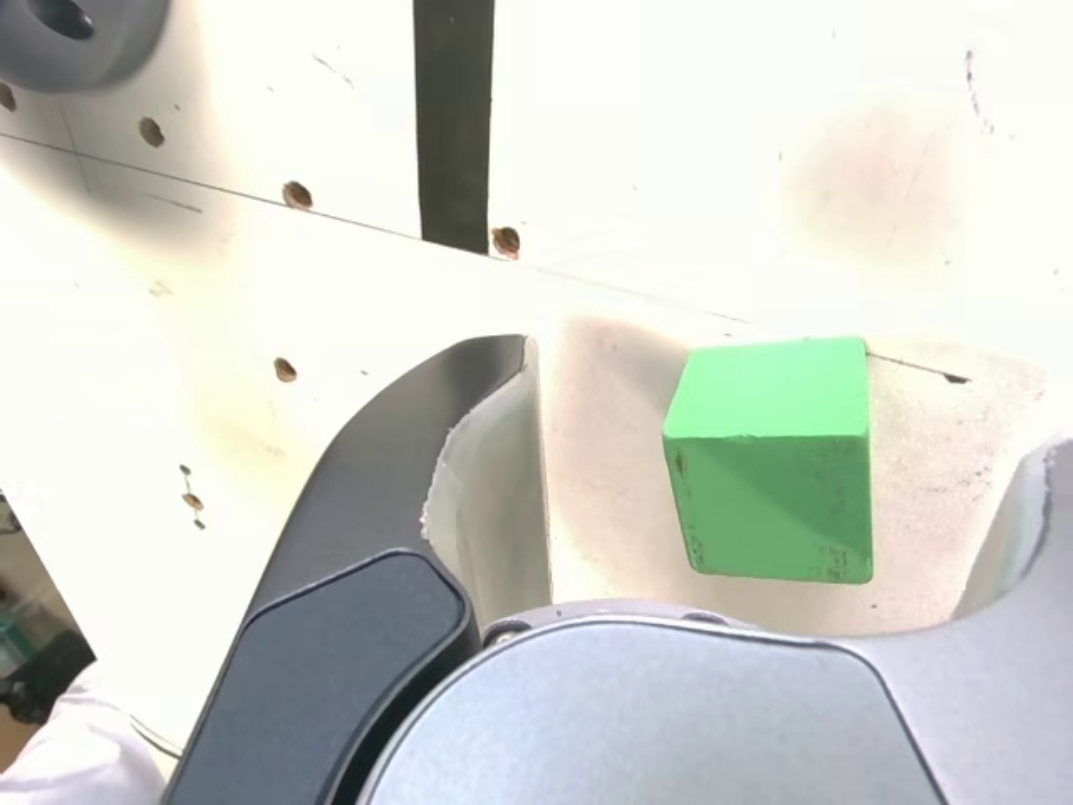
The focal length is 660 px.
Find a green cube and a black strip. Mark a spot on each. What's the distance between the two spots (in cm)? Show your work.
Green cube: pixel (765, 426), depth ~ 13.0 cm
Black strip: pixel (453, 29), depth ~ 14.6 cm
Difference across the image ~ 10.9 cm
Depth difference = 14.6 - 13.0 = 1.6 cm
Distance = sqrt(difference across the image**2 + depth difference**2) = sqrt(10.9**2 + 1.6**2) = 11.0 cm
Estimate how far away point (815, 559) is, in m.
0.138
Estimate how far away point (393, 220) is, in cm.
18.0
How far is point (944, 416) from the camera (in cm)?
15.4
